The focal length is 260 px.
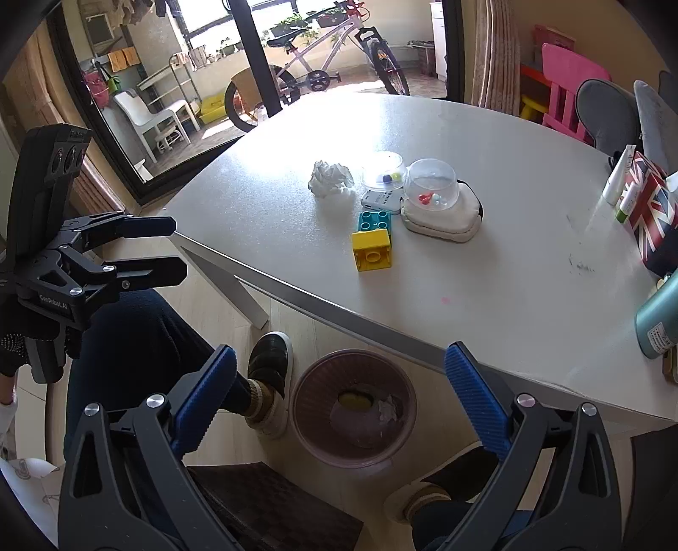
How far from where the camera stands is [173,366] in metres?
0.272

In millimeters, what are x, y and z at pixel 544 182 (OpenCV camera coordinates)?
(289, -131, 265)

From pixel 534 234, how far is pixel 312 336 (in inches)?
23.46

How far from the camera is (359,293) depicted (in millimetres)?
226

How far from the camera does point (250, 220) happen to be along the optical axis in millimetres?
317

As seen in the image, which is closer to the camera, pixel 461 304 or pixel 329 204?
pixel 461 304

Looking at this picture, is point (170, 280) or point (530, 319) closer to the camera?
point (170, 280)

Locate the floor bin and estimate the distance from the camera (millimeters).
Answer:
[354,407], 547 millimeters

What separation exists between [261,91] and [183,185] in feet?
2.543

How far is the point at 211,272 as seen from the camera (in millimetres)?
517

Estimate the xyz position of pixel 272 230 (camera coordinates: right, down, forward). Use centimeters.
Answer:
(-7.8, -5.1, 29.5)

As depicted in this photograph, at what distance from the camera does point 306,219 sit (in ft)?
0.965

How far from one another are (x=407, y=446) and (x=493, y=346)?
465mm

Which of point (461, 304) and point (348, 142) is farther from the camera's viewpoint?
point (348, 142)

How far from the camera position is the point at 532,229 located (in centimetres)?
22.7

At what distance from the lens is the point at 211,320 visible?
793 mm

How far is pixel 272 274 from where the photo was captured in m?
0.257

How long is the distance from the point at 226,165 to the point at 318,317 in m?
0.359
